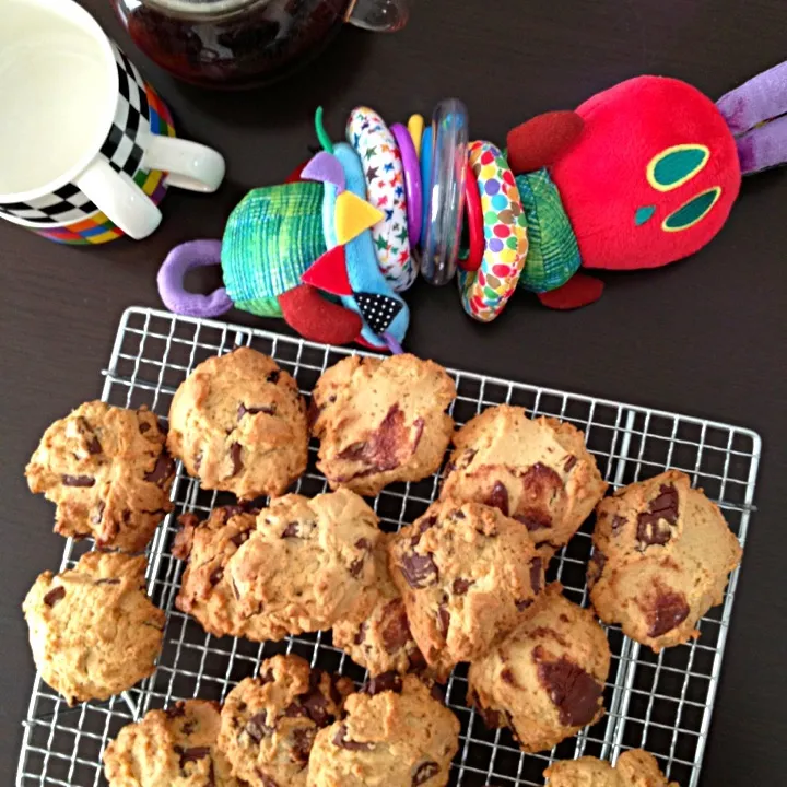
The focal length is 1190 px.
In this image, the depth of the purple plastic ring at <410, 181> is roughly fifty-eight centimetres.
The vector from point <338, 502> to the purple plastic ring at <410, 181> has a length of sixteen centimetres.
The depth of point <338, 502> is fifty-six centimetres.
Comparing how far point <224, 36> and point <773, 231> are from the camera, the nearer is point <224, 36>.
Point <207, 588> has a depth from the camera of fifty-six centimetres.
